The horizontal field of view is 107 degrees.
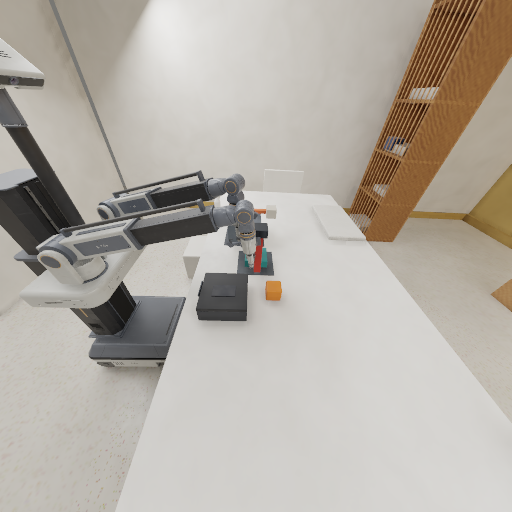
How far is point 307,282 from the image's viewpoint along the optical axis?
38.52 inches

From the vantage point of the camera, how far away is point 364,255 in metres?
1.18

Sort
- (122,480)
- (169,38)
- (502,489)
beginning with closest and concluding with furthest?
1. (502,489)
2. (122,480)
3. (169,38)

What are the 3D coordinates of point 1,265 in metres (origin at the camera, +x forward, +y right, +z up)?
(1.559, -2.108, -0.079)

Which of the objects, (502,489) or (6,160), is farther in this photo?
(6,160)

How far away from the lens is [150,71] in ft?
7.09

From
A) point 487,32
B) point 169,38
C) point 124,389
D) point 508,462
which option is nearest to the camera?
point 508,462

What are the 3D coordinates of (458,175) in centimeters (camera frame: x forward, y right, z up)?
(294.3, 316.7, 125.9)

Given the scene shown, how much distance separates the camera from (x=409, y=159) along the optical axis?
2.03 metres

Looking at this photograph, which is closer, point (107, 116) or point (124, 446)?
point (124, 446)

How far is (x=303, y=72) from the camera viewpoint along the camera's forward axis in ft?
7.15

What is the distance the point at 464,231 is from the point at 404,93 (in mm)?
2460

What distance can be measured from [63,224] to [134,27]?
8.277 ft

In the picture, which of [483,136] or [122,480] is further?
[483,136]

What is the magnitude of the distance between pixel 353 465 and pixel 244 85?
3.15 meters

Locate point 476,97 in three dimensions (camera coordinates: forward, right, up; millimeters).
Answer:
(1702, 1995, 1434)

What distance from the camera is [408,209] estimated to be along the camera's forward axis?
2.41 m

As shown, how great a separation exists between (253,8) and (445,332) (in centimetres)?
358.7

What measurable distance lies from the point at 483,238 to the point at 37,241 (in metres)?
4.99

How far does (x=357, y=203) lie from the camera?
3006 millimetres

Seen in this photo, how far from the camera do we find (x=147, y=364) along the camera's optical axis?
4.136 feet

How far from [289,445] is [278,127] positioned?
3.01 metres

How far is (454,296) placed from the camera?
6.556 feet
